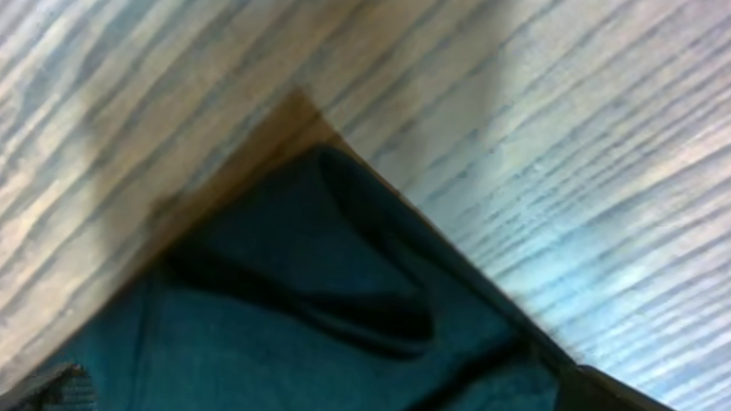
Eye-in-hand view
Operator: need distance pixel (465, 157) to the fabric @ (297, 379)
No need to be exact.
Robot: 0.09 m
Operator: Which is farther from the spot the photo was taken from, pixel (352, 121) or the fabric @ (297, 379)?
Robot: the fabric @ (297, 379)
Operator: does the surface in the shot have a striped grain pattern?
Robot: Yes, it has darker grain lines running diagonally across it.
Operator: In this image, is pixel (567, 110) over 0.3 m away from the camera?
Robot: no
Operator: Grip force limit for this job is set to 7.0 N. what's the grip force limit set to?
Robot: 7.0 N
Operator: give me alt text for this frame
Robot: A creased piece of cloth lying on a wood-grain surface, seen close up from a wrist camera.
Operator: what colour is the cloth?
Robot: Dark teal
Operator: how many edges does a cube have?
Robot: 12 edges
